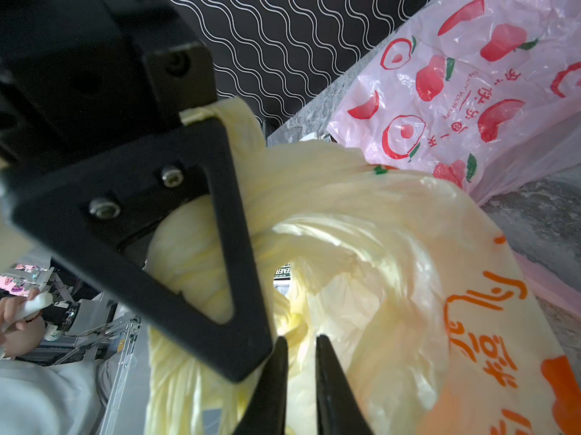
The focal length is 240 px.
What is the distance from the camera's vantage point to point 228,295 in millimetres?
74

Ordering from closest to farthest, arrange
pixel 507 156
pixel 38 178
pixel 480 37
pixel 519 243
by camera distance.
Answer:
pixel 38 178, pixel 519 243, pixel 507 156, pixel 480 37

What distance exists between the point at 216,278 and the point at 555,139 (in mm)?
340

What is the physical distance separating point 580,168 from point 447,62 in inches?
7.76

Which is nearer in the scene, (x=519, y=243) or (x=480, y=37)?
(x=519, y=243)

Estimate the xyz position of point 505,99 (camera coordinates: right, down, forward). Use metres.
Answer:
(0.246, -0.126, 0.264)

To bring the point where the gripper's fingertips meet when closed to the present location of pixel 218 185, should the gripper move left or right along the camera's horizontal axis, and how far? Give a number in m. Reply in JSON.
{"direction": "left", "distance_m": 0.028}

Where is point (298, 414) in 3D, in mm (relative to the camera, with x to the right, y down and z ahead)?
(5, 96, 129)

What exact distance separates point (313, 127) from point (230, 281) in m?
0.48

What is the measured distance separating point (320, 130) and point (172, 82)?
0.45 metres

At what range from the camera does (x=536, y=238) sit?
21.6 cm

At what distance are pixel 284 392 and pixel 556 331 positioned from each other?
0.836ft

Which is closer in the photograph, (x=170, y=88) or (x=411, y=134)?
(x=170, y=88)

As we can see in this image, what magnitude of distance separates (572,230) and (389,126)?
230 millimetres

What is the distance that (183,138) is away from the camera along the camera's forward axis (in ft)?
0.26

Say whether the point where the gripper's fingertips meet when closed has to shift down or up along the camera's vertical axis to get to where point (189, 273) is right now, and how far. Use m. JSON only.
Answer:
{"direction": "up", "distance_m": 0.033}

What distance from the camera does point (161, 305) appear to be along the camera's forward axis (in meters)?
0.07

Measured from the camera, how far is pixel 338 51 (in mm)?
539

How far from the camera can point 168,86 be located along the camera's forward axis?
0.07 meters

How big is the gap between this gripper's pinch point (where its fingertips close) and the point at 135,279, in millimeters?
64

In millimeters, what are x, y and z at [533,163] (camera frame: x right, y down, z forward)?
(248, -51, 235)

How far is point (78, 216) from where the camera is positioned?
66mm

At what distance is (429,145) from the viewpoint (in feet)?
1.01

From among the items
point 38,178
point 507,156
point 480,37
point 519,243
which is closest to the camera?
point 38,178

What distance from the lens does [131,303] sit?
0.218 ft

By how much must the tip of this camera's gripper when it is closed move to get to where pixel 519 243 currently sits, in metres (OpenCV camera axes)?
(0.213, -0.026, 0.126)

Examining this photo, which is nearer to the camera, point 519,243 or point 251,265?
point 251,265
